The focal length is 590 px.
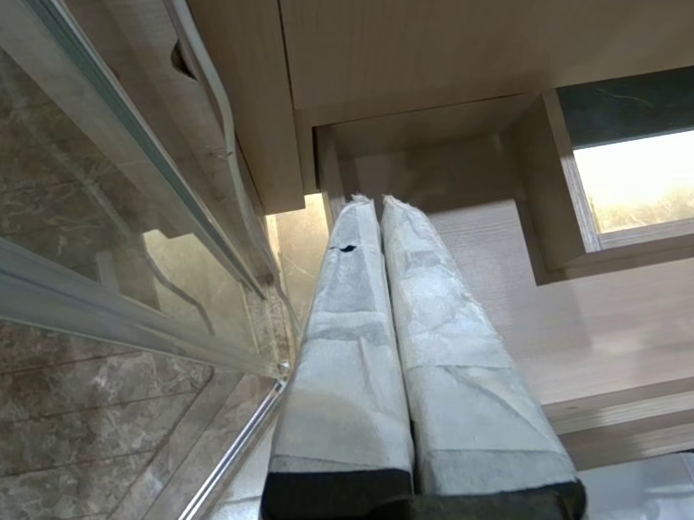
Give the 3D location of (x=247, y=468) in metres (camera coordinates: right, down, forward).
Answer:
(-0.163, 0.333, 0.918)

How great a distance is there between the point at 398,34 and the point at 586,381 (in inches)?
19.57

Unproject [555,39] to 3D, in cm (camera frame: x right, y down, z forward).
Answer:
(17.7, -19.0, 50.2)

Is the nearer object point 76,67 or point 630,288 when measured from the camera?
point 76,67

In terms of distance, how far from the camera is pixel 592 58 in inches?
22.13

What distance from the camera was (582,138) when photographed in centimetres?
81.8

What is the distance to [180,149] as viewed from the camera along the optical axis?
0.415 metres

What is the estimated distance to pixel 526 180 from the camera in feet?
2.480

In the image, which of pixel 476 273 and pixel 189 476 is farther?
pixel 189 476

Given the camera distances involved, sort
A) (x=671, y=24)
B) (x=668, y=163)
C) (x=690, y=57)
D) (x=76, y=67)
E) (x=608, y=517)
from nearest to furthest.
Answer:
(x=76, y=67) < (x=671, y=24) < (x=690, y=57) < (x=608, y=517) < (x=668, y=163)

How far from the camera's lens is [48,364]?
92.1cm

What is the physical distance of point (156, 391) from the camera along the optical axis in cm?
92.1

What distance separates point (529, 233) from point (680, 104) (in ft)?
1.044

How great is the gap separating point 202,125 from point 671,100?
0.723 m

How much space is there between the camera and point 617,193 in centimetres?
79.9

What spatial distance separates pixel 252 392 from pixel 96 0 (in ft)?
2.391

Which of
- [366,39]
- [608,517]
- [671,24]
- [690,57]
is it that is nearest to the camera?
[366,39]

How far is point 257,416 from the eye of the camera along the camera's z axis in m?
0.904

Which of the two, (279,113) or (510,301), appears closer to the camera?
(279,113)

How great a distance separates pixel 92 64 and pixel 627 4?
1.360 ft

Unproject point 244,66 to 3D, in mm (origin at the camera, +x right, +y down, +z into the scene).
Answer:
(-81, -149, 441)

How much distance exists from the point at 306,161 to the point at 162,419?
502 millimetres

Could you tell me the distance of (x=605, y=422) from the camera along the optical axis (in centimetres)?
58.4
